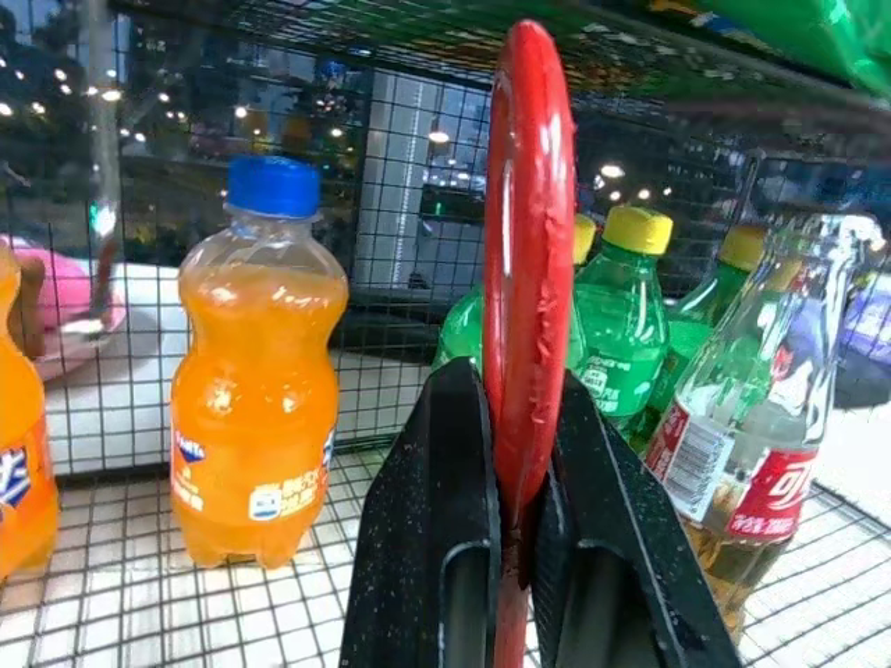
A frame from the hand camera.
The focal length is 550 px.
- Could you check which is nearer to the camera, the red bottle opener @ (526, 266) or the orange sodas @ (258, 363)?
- the red bottle opener
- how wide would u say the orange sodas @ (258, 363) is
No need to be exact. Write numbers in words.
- six centimetres
